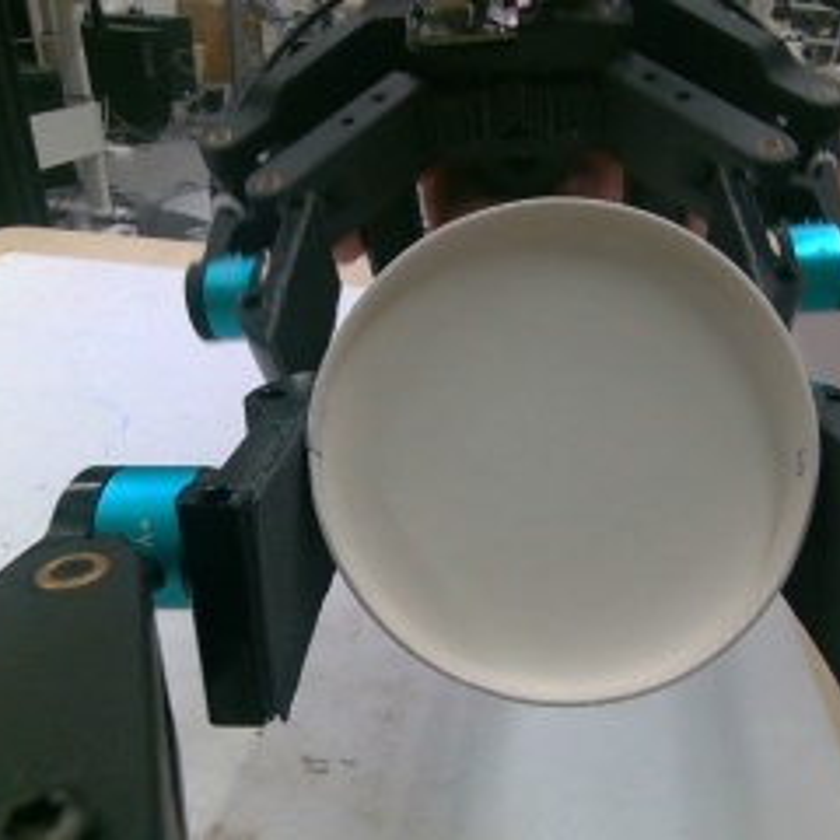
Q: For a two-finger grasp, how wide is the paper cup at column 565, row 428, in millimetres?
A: 54 mm
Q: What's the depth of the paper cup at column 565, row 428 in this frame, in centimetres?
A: 8.4 cm
